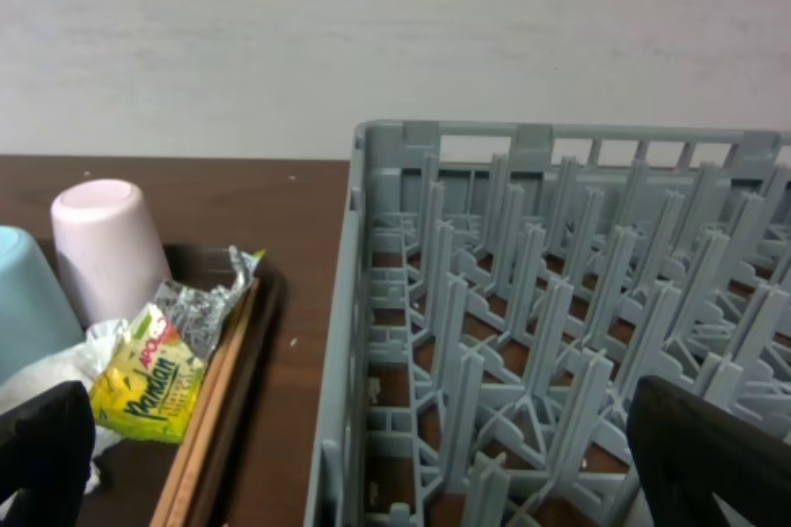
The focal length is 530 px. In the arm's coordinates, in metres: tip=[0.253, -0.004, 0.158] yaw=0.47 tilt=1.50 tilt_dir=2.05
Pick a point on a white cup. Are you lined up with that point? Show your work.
White cup: at (113, 268)
Going straight down, the gripper lands: below the picture
Gap right in the picture ≈ -0.161 m
Gap up in the picture ≈ 0.215 m
Picture right, in the arm's axes = (cos(yaw), sin(yaw)) = (cos(0.47), sin(0.47)) = (0.892, 0.453)
Picture up, in the arm's axes = (-sin(yaw), cos(yaw)) = (-0.453, 0.892)
Move = gap right × picture right + gap up × picture up = -0.161 × (0.892, 0.453) + 0.215 × (-0.453, 0.892) = (-0.241, 0.119) m
New position = tip + move = (0.253, -0.004) + (-0.241, 0.119) = (0.012, 0.115) m
Length of the move = √((-0.241)² + 0.119²) = 0.269 m
Lined up (within 0.02 m)? 0.269 ≥ 0.02, so no
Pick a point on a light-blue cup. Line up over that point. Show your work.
Light-blue cup: at (0, 317)
Going straight down, the gripper lands: below the picture
Gap right in the picture ≈ -0.196 m
Gap up in the picture ≈ 0.156 m
Picture right, in the arm's axes = (cos(yaw), sin(yaw)) = (cos(0.47), sin(0.47)) = (0.892, 0.453)
Picture up, in the arm's axes = (-sin(yaw), cos(yaw)) = (-0.453, 0.892)
Move = gap right × picture right + gap up × picture up = -0.196 × (0.892, 0.453) + 0.156 × (-0.453, 0.892) = (-0.246, 0.050) m
New position = tip + move = (0.253, -0.004) + (-0.246, 0.050) = (0.007, 0.046) m
Length of the move = √((-0.246)² + 0.050²) = 0.251 m
Already lined up (within 0.02 m)? 0.251 ≥ 0.02, so no
